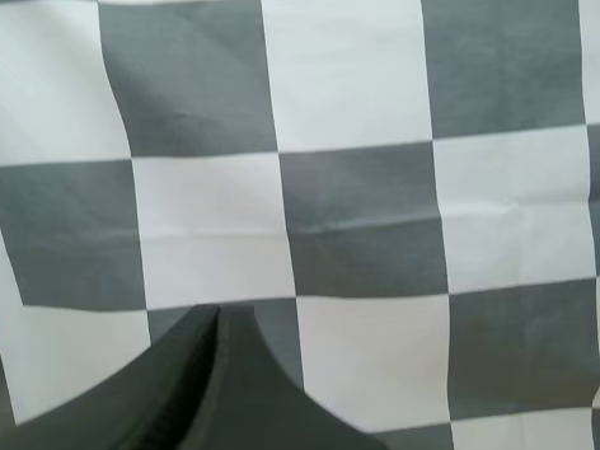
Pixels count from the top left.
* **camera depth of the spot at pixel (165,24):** 47 centimetres.
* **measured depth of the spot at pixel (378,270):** 50 centimetres.
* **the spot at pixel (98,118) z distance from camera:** 48 centimetres.
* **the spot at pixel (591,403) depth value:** 53 centimetres.
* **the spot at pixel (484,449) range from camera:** 54 centimetres.
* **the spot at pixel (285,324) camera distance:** 52 centimetres.
